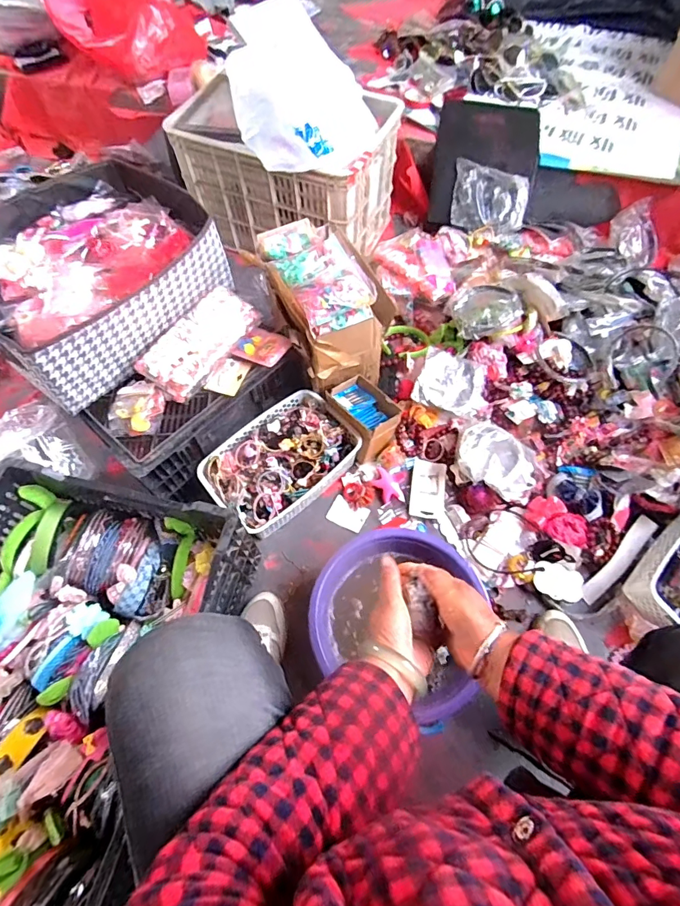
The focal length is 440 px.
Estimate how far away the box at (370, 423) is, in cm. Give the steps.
Opposite edges: (340, 384), (375, 459)
True span ~ 17.3 cm
Span in pixels = sqrt((375 - 340)**2 + (459 - 384)**2) = 83 px
Depth = focal length * true span / span in pixels = 440 * 17.3 / 83 = 91.7 cm
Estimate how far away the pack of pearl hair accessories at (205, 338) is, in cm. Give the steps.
Opposite edges: (242, 299), (156, 386)
True span ~ 22.5 cm
Span in pixels = sqrt((242 - 156)**2 + (386 - 299)**2) = 122 px
Depth = focal length * true span / span in pixels = 440 * 22.5 / 122 = 81.1 cm
